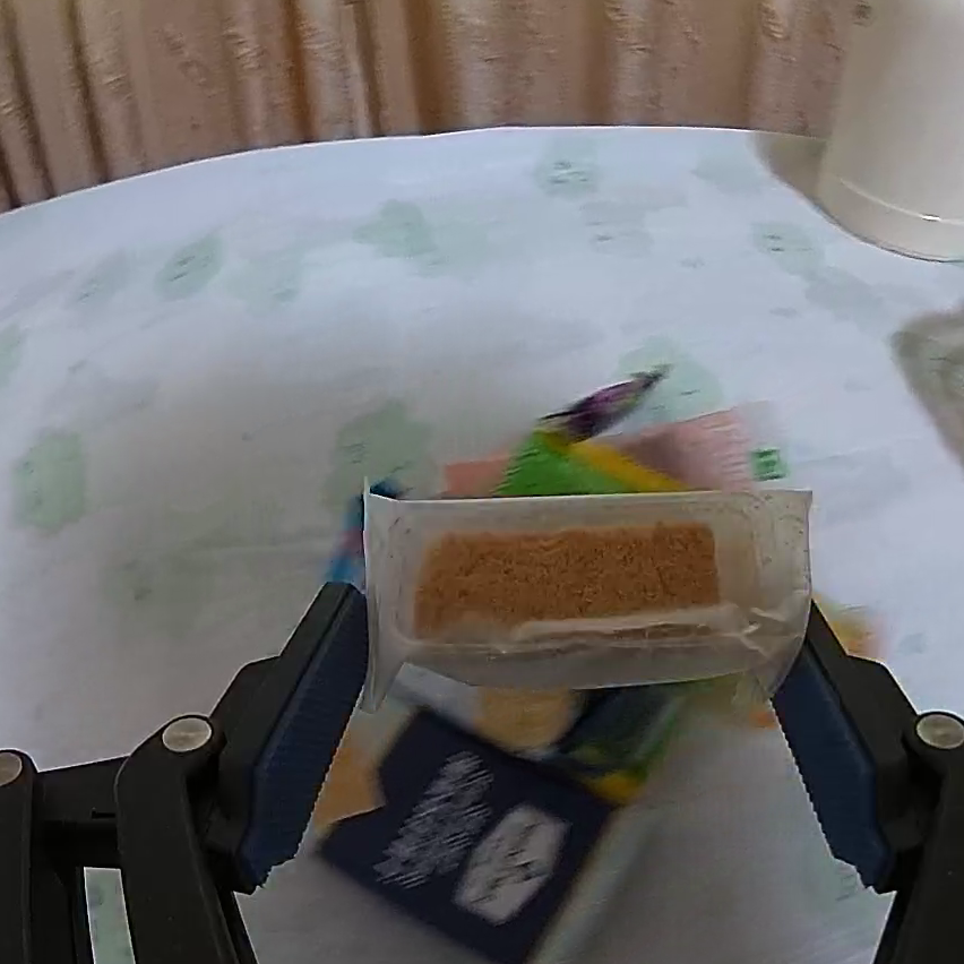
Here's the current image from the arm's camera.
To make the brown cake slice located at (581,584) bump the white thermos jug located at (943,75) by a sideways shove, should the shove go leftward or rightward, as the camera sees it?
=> Rightward
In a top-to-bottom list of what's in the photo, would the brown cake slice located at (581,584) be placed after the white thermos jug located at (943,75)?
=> Yes
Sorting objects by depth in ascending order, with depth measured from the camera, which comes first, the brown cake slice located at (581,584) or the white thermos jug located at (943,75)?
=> The brown cake slice
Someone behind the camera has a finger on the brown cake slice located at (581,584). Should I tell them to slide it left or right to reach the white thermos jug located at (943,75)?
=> Right
